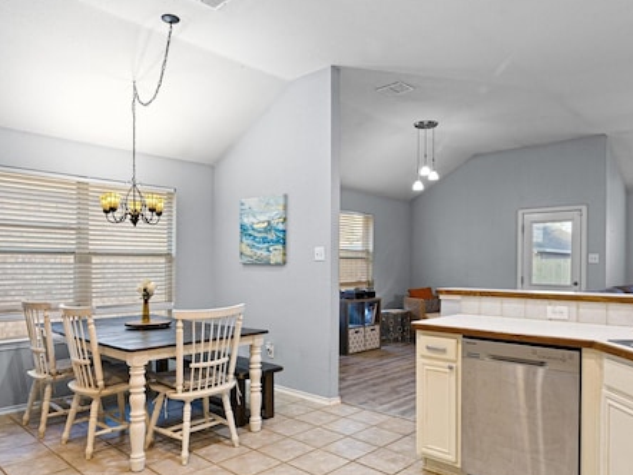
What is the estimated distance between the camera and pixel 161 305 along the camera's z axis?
5.25 meters

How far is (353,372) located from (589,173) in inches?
162

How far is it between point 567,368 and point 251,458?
6.55ft

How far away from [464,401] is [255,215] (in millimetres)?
3085

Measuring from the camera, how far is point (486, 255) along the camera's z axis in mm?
7415

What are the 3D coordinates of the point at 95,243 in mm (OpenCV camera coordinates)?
(-2165, 76, 4812)

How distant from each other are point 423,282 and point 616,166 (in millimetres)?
3477

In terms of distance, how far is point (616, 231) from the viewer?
22.0 ft

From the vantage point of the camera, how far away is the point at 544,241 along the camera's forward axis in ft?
21.9

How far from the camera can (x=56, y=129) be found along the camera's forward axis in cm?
450

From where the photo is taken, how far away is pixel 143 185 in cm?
517

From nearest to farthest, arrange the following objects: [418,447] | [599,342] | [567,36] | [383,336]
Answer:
[599,342], [418,447], [567,36], [383,336]

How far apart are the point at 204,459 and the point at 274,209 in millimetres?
2490

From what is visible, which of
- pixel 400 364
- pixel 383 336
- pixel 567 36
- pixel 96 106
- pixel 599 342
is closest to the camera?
pixel 599 342

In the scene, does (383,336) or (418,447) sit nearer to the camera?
(418,447)

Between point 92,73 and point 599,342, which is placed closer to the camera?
point 599,342

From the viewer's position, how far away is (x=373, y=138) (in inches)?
249

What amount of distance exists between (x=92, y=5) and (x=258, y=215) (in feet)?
7.36

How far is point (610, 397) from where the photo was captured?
79.4 inches

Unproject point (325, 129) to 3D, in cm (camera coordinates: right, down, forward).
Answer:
(9, -97, 439)

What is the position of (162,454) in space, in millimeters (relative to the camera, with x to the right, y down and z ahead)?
(-1013, 1440, 3127)

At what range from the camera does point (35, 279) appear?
4393 mm

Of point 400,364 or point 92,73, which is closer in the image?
point 92,73
